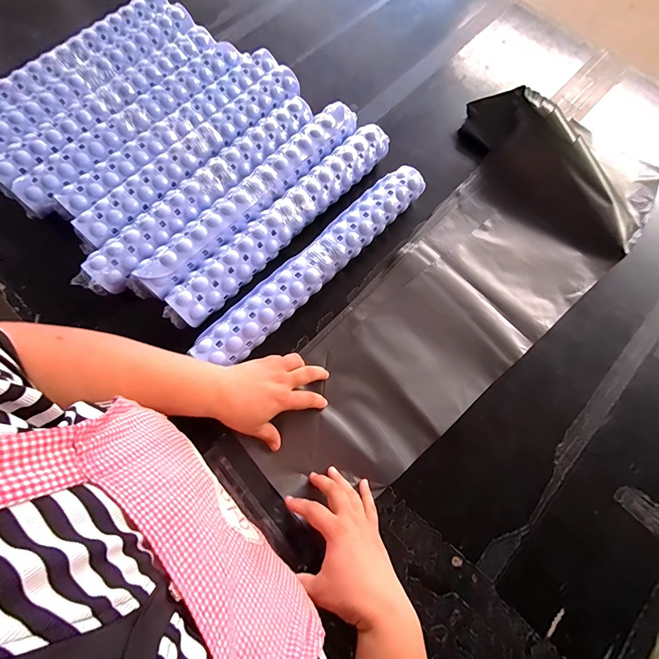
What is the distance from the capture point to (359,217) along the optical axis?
1.761 feet

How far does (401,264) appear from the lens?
566 millimetres

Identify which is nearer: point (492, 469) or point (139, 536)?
point (139, 536)

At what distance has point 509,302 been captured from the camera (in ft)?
1.800

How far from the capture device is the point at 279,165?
56.5 cm

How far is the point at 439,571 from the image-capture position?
44.7 centimetres

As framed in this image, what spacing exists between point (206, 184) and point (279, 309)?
0.786 ft

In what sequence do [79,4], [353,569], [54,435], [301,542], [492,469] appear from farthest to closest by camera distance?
[79,4], [492,469], [301,542], [353,569], [54,435]

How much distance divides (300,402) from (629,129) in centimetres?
83.2

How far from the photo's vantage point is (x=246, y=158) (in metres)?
0.573

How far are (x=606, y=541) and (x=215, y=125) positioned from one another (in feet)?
2.760

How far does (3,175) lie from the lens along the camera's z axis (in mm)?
549

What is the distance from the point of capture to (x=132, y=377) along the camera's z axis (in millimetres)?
357

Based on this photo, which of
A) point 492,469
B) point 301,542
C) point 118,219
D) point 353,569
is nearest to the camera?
point 353,569

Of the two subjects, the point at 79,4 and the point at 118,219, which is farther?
the point at 79,4

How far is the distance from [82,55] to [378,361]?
0.768 metres

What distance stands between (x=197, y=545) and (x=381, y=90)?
79.4 centimetres

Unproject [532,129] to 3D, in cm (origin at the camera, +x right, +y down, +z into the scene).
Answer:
(34.1, -33.6, 58.3)

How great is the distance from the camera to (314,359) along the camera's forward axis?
0.521 m

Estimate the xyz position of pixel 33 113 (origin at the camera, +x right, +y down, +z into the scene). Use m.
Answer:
(-0.505, -0.369, 0.592)

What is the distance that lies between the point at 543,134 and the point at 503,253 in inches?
8.28

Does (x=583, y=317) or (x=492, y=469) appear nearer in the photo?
(x=492, y=469)

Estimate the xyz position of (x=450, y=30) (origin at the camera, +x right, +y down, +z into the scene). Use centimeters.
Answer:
(26.2, -65.0, 75.5)
